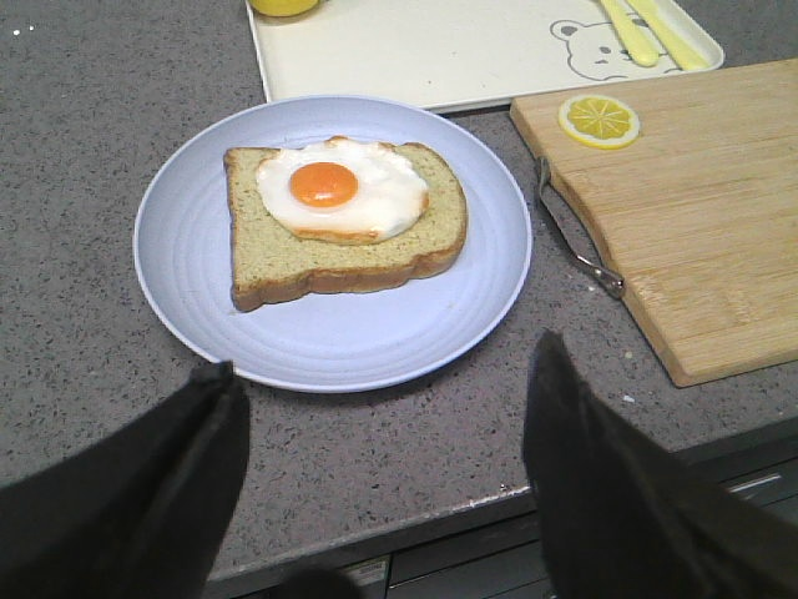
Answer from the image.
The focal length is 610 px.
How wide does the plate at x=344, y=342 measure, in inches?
8.6 inches
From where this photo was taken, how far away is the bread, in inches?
13.3 inches
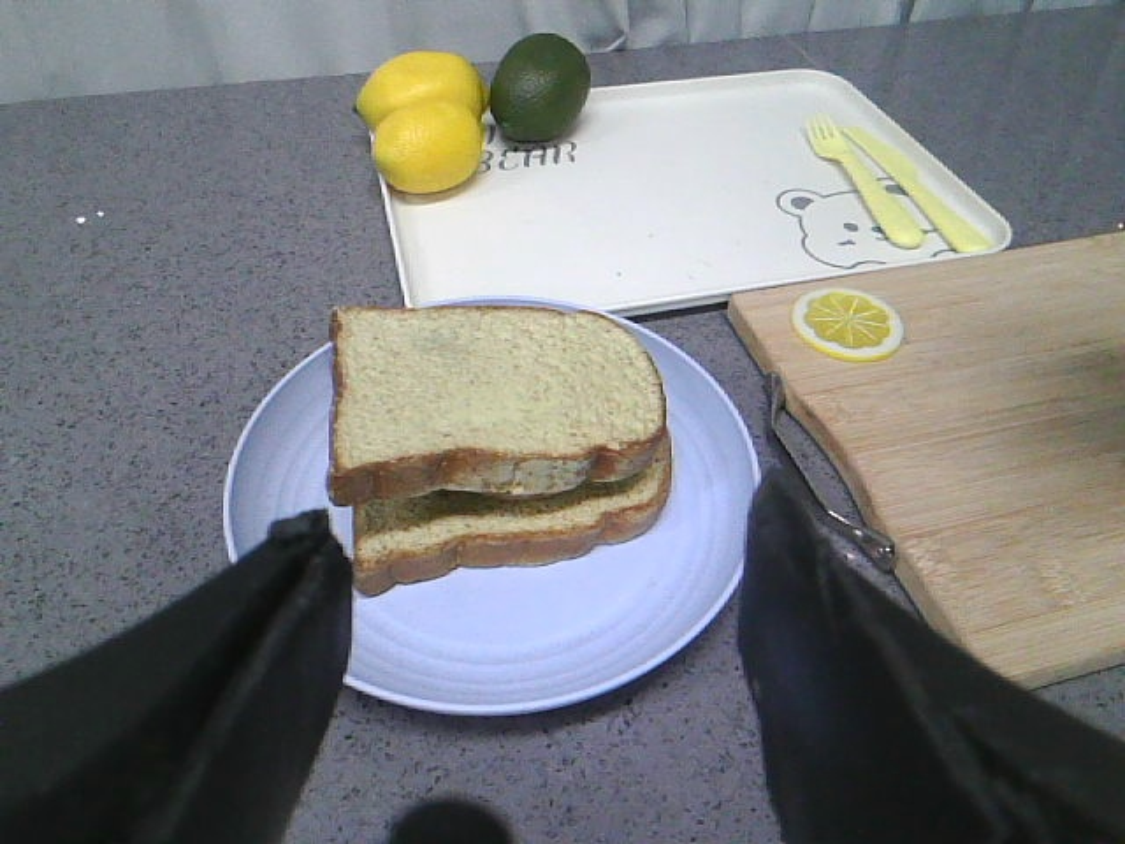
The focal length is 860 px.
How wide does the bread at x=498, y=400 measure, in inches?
5.4 inches
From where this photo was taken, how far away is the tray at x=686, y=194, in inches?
23.0 inches
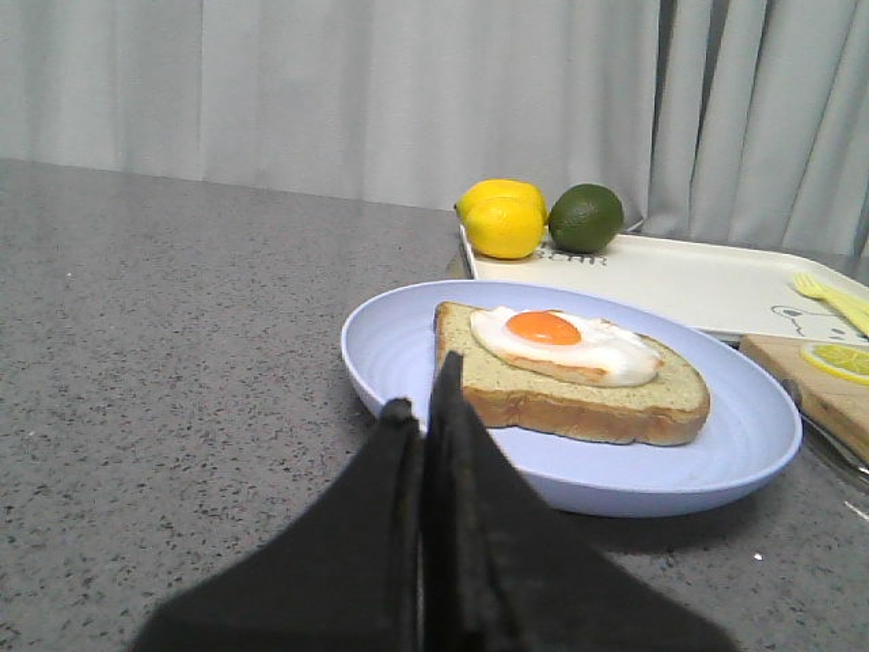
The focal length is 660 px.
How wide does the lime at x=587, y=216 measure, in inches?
2.9 inches
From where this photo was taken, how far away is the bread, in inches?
12.3 inches
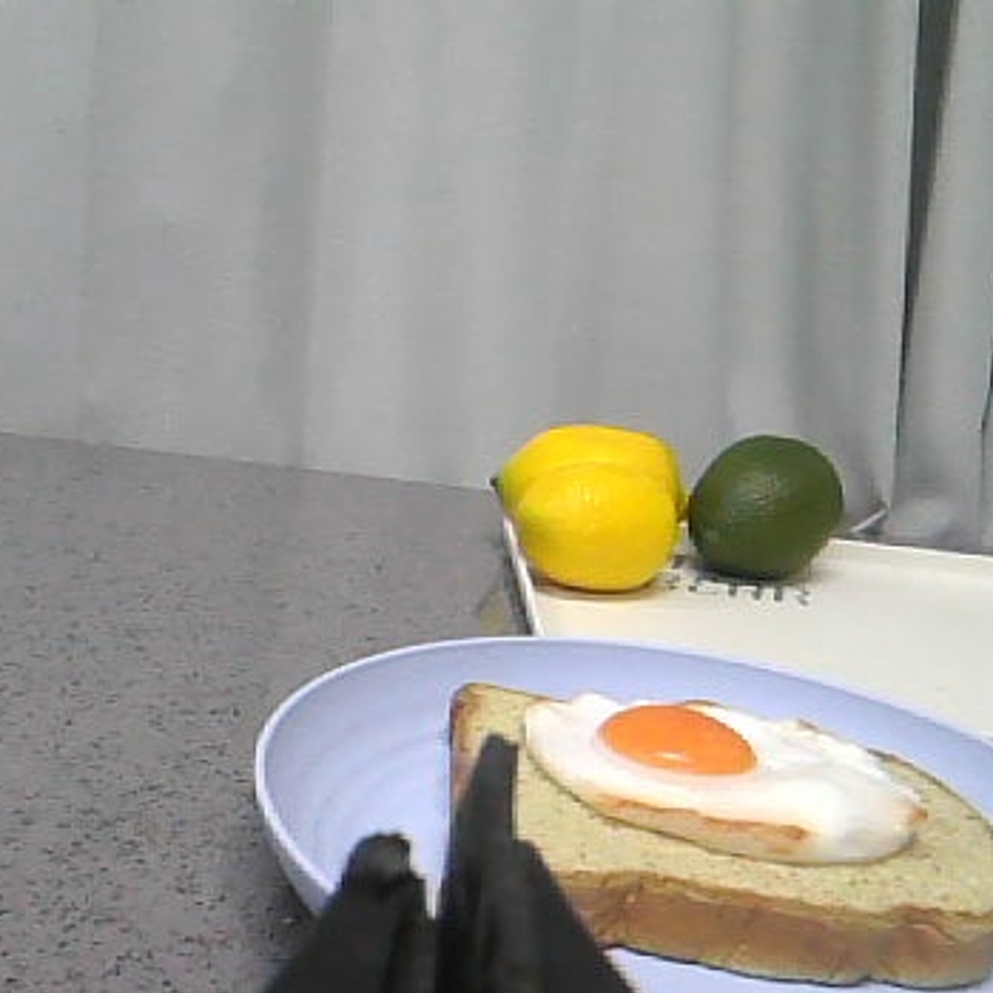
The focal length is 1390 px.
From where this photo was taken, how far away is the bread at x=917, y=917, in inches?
12.4 inches
